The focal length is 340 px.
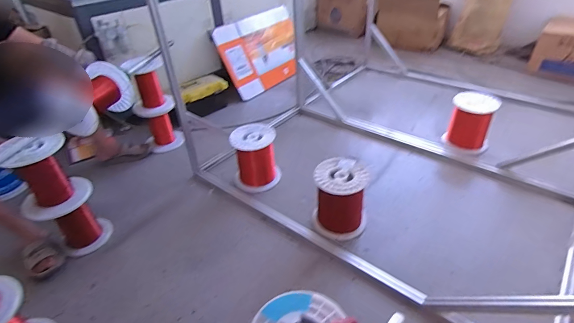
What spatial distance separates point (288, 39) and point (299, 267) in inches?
71.95

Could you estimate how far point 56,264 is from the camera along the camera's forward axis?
123.6cm

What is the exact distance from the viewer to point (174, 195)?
1.546 meters

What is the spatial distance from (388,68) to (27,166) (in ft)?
7.190

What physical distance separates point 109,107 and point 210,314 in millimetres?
869

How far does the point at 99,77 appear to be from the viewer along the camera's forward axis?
52.14 inches

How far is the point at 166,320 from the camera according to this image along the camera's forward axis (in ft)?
3.448

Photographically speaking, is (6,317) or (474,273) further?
(474,273)

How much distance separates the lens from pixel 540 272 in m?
1.129

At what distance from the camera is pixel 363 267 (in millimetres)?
1152

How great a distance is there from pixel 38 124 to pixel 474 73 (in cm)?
266.0

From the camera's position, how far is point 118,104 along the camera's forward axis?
4.578 feet

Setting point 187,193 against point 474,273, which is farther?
point 187,193

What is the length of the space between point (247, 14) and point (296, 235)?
162.6cm

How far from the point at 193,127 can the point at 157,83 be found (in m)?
0.376

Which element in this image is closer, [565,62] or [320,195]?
[320,195]

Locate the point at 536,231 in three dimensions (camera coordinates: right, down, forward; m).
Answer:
(0.953, 0.267, 1.288)

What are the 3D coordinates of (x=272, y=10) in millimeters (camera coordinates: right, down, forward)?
(-106, -1072, 2396)

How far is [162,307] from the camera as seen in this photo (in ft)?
3.565

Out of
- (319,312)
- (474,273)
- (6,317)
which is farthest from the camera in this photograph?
(474,273)

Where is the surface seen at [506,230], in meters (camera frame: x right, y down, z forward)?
(0.851, 0.269, 1.306)

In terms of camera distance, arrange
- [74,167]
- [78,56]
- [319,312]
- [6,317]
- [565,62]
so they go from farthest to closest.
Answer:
[565,62] → [74,167] → [78,56] → [6,317] → [319,312]

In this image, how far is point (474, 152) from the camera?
162.6 centimetres
